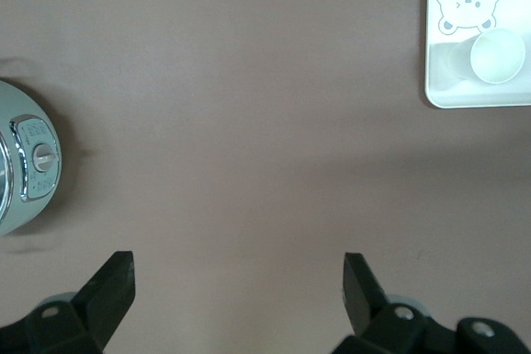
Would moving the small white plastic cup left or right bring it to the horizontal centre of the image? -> Left
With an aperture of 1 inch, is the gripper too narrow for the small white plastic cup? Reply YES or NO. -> YES
